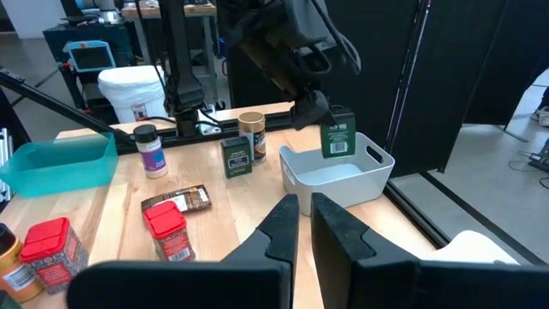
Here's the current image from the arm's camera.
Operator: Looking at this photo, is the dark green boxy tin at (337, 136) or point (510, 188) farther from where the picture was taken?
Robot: Point (510, 188) sits farther back.
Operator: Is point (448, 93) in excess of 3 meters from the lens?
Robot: no
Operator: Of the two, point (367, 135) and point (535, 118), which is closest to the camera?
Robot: point (367, 135)
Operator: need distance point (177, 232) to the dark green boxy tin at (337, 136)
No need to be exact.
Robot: approx 0.3 meters
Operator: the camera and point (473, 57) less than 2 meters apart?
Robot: yes
